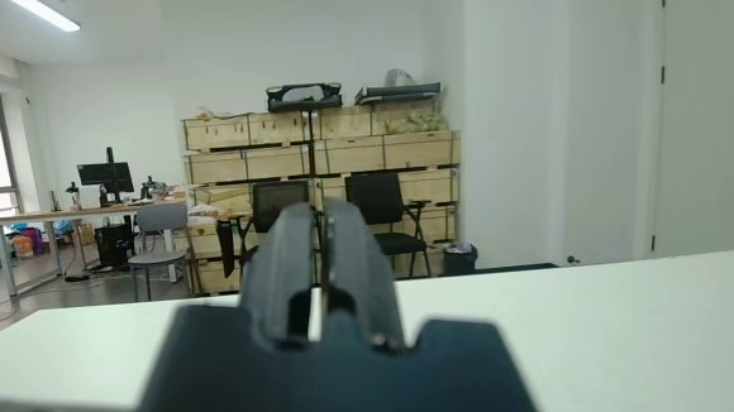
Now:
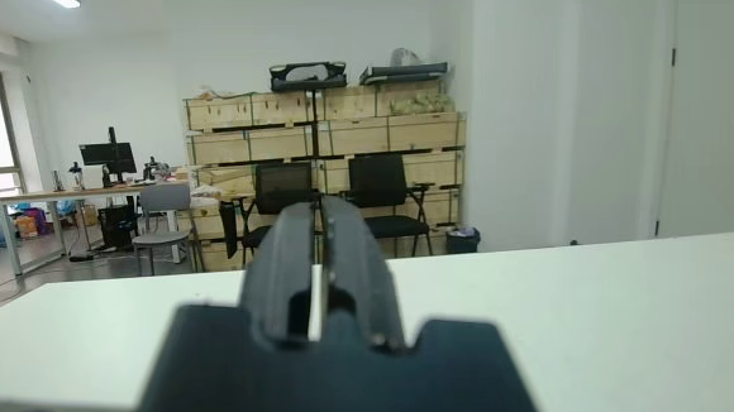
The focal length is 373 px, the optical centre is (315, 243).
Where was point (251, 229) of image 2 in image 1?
[248, 247]
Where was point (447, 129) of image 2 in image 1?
[441, 147]
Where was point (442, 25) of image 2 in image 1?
[434, 47]
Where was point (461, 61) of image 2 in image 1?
[453, 81]
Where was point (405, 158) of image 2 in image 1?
[401, 176]
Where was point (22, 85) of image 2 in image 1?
[21, 106]
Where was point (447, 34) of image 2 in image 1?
[439, 56]
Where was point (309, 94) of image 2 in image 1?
[305, 114]
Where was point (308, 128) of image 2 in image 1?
[304, 147]
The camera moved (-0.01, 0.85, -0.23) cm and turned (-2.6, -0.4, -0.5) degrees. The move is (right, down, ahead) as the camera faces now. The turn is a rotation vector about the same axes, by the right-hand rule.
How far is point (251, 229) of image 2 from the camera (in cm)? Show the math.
Same point in image 1: (248, 247)
Lens distortion: small
Corrected for the turn = (248, 247) rotated by (2.6, 0.4, 0.5) degrees = (251, 230)
Disparity in y = 230 - 229 = 1 px, too small to triangulate
Depth ≈ 261.4 cm
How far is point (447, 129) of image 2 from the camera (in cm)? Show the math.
Same point in image 1: (441, 147)
Lens distortion: small
Corrected for the turn = (441, 147) rotated by (2.6, 0.4, 0.5) degrees = (446, 130)
Disparity in x = 446 - 447 = -1 px, too small to triangulate
Depth ≈ 263.1 cm
